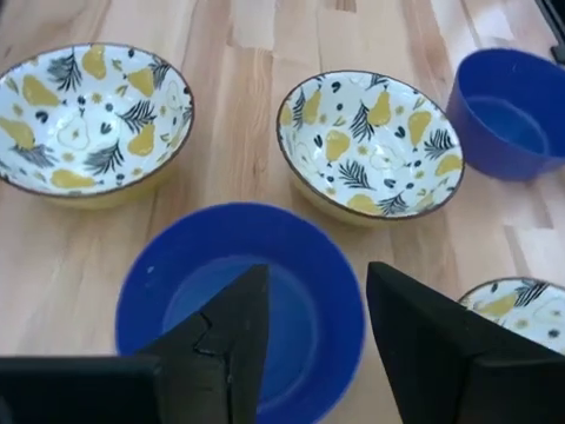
Would a 33 cm advance of the TCP along its approach vector fall short of the top blue bowl at (x=526, y=117)?
Answer: no
Along the approach direction, how far must the gripper still advance to reach the patterned bowl at (x=370, y=146) in cm? Just the number.
Answer: 19.2
What's the sideways correction so the jaws line up with the patterned bowl at (x=370, y=146) in cm? Just the number. Use signs: + is right.
Answer: 5.1
Alignment to the top blue bowl at (x=526, y=117), two components please: lateral and vertical. Use cm. Just the number. Positive means right and down.
Answer: [20.8, -2.2]
